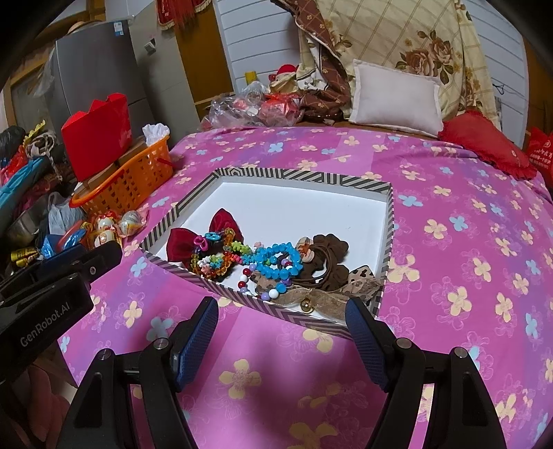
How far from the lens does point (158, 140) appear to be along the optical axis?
43.8 centimetres

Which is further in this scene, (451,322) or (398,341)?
(451,322)

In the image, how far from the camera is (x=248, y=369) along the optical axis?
0.175 meters

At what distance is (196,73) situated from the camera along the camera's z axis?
3.108 ft

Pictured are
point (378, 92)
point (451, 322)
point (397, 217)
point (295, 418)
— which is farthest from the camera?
point (378, 92)

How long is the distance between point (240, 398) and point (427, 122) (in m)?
0.969

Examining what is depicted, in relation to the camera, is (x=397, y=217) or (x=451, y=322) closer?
(x=451, y=322)

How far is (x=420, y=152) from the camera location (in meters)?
0.386

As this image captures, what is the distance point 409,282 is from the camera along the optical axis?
20.6 centimetres

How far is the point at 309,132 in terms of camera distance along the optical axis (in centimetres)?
59.0

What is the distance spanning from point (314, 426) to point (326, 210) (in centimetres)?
27.4

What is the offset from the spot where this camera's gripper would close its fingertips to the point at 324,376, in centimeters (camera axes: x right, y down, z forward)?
(3.9, 7.9, 3.1)

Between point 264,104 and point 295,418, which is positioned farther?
point 264,104

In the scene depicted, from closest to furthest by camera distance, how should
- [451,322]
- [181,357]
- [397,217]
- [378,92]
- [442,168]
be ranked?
[181,357] < [451,322] < [397,217] < [442,168] < [378,92]

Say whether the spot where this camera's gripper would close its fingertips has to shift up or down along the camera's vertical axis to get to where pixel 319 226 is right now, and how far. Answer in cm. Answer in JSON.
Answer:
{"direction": "up", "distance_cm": 6.3}

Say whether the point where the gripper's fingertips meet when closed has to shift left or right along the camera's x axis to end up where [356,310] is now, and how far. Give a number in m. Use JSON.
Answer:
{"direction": "right", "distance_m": 0.038}

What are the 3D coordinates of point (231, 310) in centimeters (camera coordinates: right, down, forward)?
(-5.2, 7.1, 22.4)

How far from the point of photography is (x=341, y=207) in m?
0.307

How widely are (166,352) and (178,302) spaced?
7.63 inches

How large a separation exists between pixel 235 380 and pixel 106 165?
0.522 m

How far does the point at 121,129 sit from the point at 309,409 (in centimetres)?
64.7

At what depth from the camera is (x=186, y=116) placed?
122.5cm

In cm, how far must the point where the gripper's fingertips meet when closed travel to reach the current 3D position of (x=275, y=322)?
8.7

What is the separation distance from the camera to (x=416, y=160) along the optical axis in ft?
1.266

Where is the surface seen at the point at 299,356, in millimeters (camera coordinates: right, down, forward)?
(19, 103, 177)

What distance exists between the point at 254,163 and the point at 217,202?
16.4cm

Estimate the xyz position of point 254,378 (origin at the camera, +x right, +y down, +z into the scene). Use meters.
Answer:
(-0.022, 0.123, 0.168)
